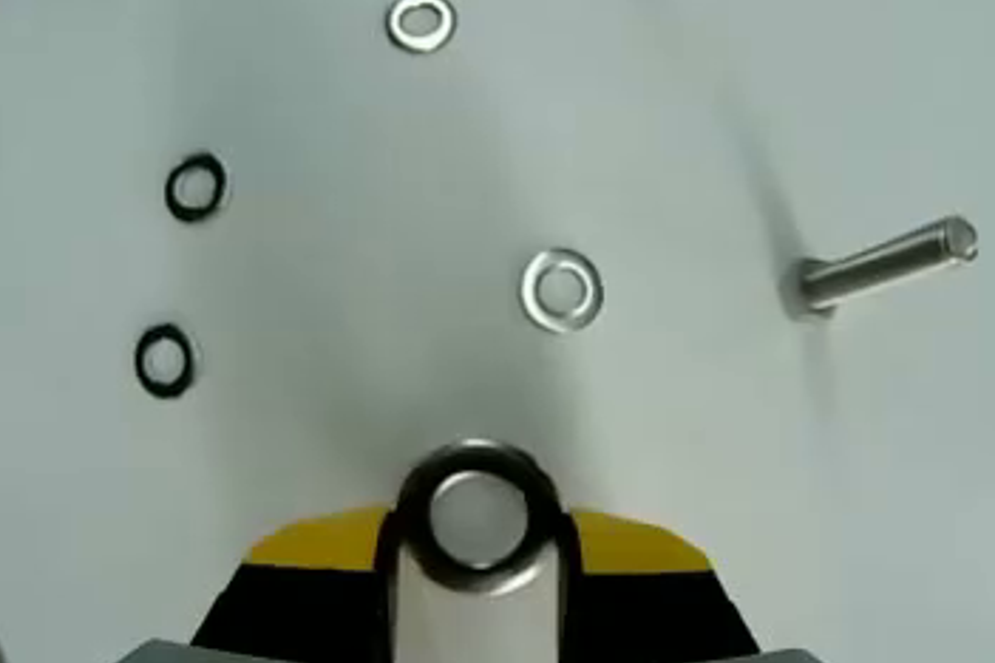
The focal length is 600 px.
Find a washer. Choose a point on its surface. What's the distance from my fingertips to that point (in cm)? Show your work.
Where the fingertips would meet: pixel (470, 532), depth ~ 12.5 cm
Washer: pixel (557, 262), depth ~ 13.9 cm
Ahead = object depth - fingertip depth = 13.9 - 12.5 = 1.4 cm
Right of the fingertips ~ 2.0 cm
Down from the fingertips ~ -6.1 cm
Straight-line distance = sqrt(ahead**2 + right**2 + down**2) = sqrt(1.4**2 + 2.0**2 + (-6.1)**2) = 6.6 cm
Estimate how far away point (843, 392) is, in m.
0.130
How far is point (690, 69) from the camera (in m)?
0.149
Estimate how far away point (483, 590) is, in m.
0.121
